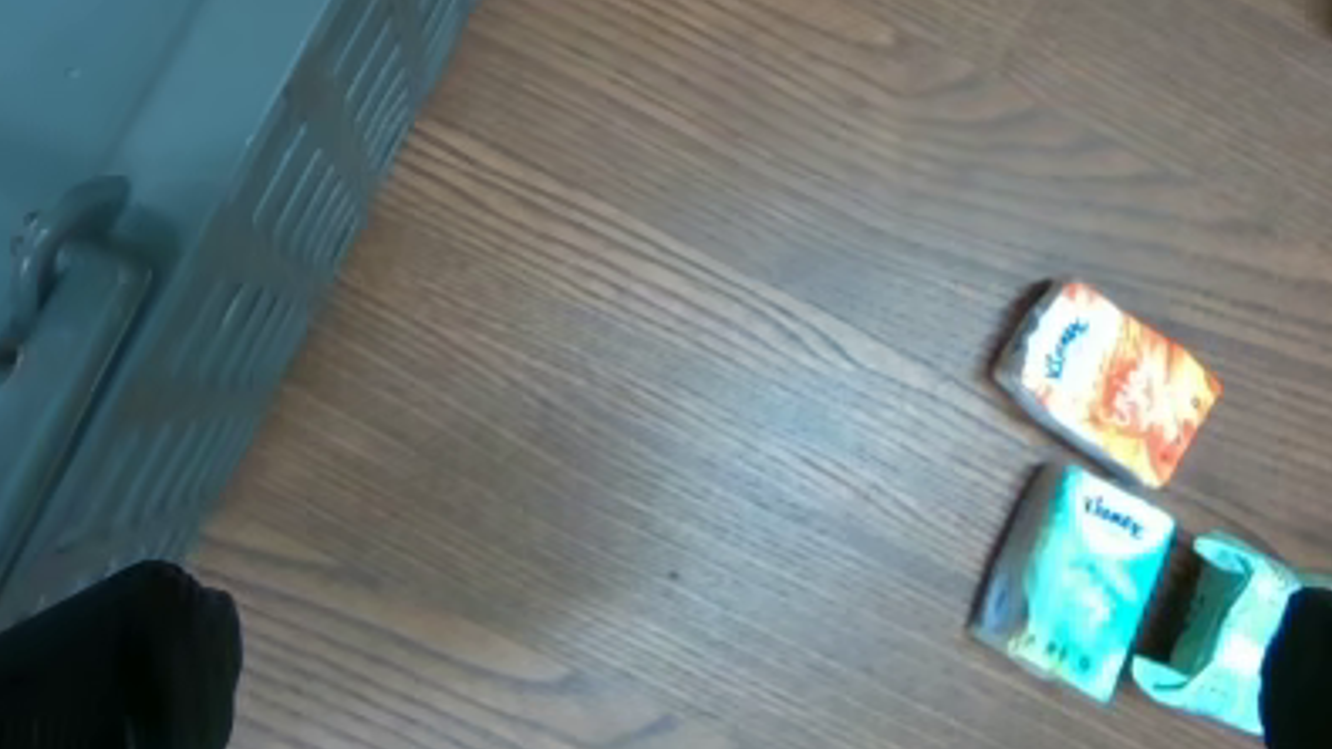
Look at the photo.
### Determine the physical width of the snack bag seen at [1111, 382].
5.3 cm

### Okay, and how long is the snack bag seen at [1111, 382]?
7.7 cm

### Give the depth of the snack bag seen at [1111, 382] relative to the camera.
42.2 cm

